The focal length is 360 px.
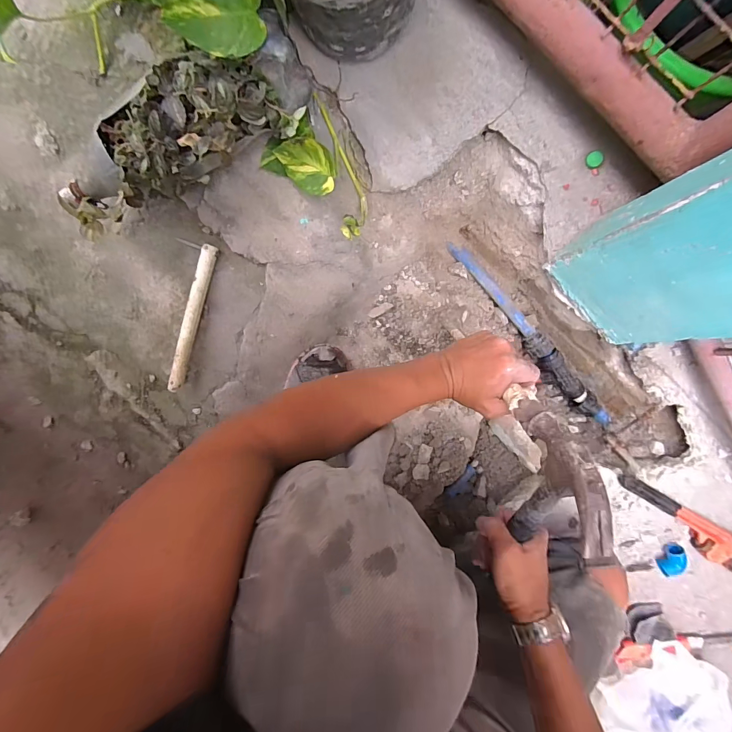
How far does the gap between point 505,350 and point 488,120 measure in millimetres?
313

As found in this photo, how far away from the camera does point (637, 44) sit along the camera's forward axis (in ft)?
1.182

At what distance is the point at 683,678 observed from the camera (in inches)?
23.50

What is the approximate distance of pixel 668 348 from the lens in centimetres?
54.8

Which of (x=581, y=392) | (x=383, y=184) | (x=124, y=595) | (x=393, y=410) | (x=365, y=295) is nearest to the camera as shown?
(x=124, y=595)

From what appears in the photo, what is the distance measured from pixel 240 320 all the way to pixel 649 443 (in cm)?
73.0

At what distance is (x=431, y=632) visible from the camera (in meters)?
0.146

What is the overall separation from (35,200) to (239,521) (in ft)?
2.135

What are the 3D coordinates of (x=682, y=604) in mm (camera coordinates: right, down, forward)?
(538, 406, 620)

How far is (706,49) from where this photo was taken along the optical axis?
0.412m

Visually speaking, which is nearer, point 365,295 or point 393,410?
point 393,410

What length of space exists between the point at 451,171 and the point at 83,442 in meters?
0.748

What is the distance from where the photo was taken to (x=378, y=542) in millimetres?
164

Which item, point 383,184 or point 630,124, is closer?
point 630,124

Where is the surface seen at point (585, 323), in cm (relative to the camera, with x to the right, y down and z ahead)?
(34.6, -6.7, 57.4)

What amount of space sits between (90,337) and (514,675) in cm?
75.9

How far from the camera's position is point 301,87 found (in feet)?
1.377

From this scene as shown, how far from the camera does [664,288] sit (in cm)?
40.8

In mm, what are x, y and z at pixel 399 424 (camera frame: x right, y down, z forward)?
(56, 100, 620)

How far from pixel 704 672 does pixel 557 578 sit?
0.375 m

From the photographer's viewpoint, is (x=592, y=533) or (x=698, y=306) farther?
(x=698, y=306)

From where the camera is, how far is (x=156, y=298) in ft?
1.809

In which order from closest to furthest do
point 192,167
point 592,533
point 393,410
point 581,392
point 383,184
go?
point 592,533 → point 393,410 → point 192,167 → point 383,184 → point 581,392
